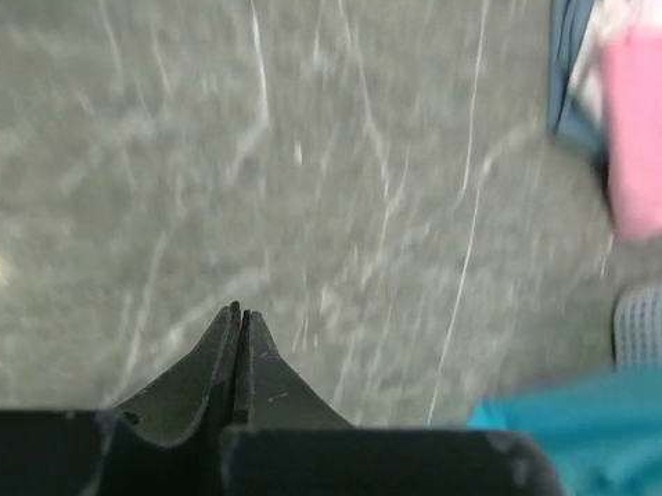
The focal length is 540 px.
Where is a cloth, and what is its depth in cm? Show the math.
Location: (657, 74)
Edges: (656, 35), (656, 234)
Size in pixels = 234 - 35 = 199 px
Physical size ≈ 23.1 cm
Depth = focal length × physical size / size in pixels = 540 × 23.1 / 199 = 62.7 cm
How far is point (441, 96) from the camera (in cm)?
55.7
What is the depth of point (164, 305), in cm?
39.9
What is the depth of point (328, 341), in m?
0.458
